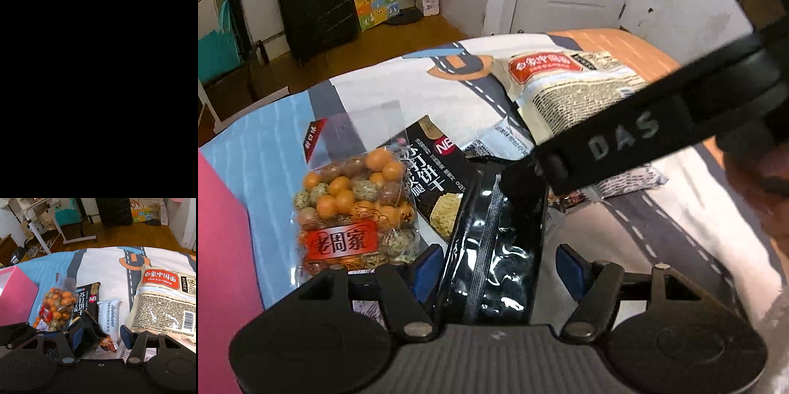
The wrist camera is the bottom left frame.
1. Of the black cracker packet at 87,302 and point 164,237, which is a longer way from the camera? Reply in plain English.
Between the black cracker packet at 87,302 and point 164,237, the one lying at greater depth is point 164,237.
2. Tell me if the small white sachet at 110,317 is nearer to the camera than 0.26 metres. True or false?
True.
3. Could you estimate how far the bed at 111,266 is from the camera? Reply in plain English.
Relative to the camera, the bed at 111,266 sits at a depth of 0.28 metres.
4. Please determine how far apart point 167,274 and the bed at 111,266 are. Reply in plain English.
In the real scene, point 167,274 and the bed at 111,266 are separated by 0.14 metres, point to point.
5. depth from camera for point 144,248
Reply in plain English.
Point 144,248 has a depth from the camera of 0.29 metres.
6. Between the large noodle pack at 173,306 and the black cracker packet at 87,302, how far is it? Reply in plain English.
The straight-line distance between the black cracker packet at 87,302 and the large noodle pack at 173,306 is 0.16 metres.
